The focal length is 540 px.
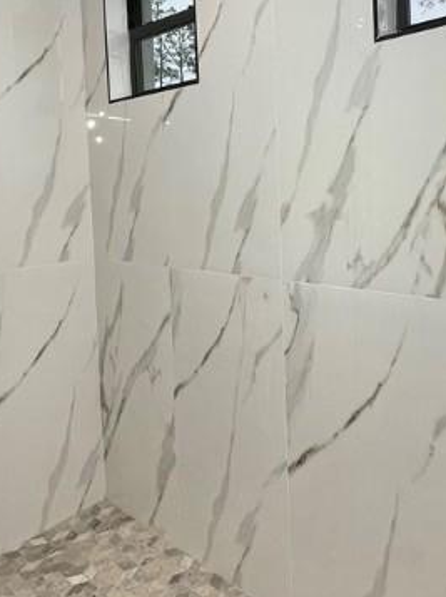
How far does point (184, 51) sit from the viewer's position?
2.00 m

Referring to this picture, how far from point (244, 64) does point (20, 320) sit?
1.39 m

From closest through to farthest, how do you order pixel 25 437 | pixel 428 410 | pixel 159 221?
pixel 428 410 < pixel 159 221 < pixel 25 437

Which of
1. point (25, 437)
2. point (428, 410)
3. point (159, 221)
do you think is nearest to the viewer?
point (428, 410)

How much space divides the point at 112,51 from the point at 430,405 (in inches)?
73.1

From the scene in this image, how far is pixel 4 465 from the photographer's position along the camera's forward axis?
2.41 metres

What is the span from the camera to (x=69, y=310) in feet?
8.15

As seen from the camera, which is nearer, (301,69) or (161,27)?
(301,69)

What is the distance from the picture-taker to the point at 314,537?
168 cm

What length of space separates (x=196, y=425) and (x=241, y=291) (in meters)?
0.57

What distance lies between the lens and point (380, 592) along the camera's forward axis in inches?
59.6

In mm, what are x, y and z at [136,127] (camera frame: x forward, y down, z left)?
(2114, -673, 327)

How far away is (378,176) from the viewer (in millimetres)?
1289

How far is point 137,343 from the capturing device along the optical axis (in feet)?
7.61

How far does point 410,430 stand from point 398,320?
0.89 feet

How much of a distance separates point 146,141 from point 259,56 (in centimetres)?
67

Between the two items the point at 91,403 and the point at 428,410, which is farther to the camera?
the point at 91,403

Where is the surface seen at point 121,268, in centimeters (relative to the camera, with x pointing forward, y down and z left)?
(234, -14, 40)

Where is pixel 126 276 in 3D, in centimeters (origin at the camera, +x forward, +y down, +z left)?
(232, -11, 37)

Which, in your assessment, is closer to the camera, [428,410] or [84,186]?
[428,410]

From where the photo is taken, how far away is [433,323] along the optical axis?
1243mm

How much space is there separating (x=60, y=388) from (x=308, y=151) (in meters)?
1.57

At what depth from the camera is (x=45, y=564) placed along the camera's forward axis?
7.66 feet
